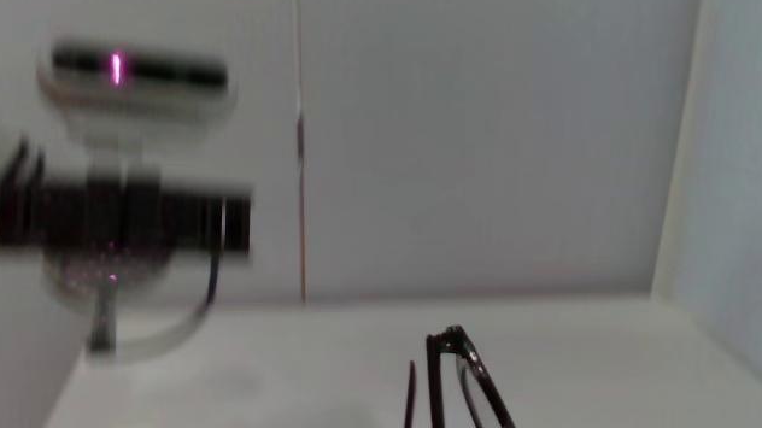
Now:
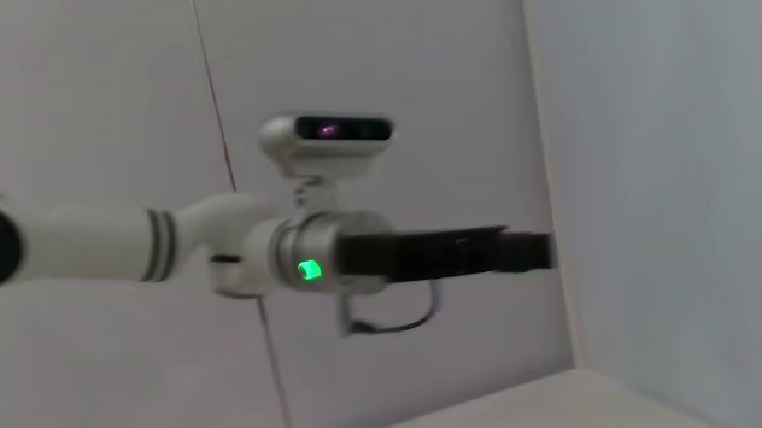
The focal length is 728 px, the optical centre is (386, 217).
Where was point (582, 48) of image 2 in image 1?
out of view
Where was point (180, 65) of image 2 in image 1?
out of view
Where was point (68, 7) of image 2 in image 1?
out of view
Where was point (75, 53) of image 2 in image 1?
out of view
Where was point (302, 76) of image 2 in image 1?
out of view
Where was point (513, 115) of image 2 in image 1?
out of view
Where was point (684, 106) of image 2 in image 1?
out of view
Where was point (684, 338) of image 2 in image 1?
out of view
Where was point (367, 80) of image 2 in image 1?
out of view
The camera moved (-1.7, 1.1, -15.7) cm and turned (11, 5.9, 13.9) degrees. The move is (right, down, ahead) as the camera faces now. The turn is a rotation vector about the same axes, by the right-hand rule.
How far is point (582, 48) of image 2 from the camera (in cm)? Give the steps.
Match in image 1: out of view, so can't triangulate
Depth ≈ 85.0 cm
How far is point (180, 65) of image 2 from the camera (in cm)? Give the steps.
Match in image 1: out of view, so can't triangulate
Depth ≈ 83.0 cm
